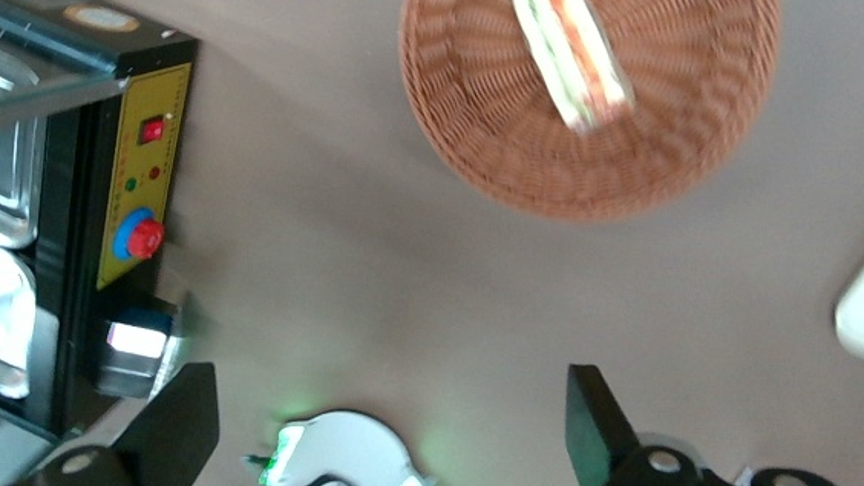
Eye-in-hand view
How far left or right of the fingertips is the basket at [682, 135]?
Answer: 221 mm right.
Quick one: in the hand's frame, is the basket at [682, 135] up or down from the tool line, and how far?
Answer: 35 mm up.
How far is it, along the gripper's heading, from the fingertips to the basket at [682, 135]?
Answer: 353 mm.
